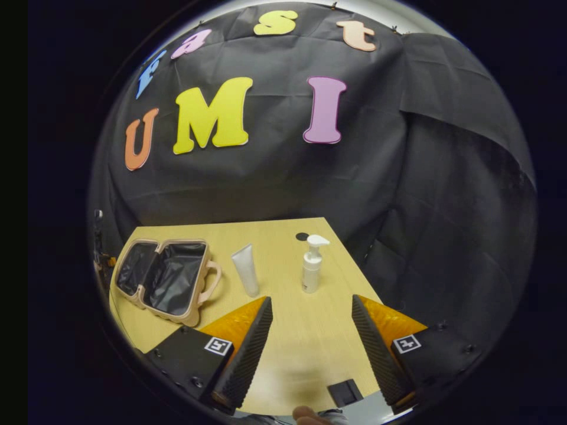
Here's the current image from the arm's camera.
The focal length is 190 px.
<question>Out of the light wooden table @ (287, 342) and the opened pink suitcase @ (166, 280), which is closer in?</question>
<answer>the light wooden table</answer>
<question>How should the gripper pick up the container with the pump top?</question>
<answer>Grip it gently around the body and keep it upright, without pressing down on the pump.</answer>
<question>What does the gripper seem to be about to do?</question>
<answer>It seems to be getting ready to pack the toiletries on the table into the open case.</answer>
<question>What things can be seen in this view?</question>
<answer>There is an open case, a white tube, a white pump bottle, a wooden table, gripper jaws, and colourful letters on a dark cloth.</answer>
<question>Along the viewing direction, how far away is the upright pump bottle @ (312, 263)?</question>
<answer>44.2 centimetres</answer>
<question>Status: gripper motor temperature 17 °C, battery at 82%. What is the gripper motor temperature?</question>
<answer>The gripper motor temperature is 17 °C.</answer>
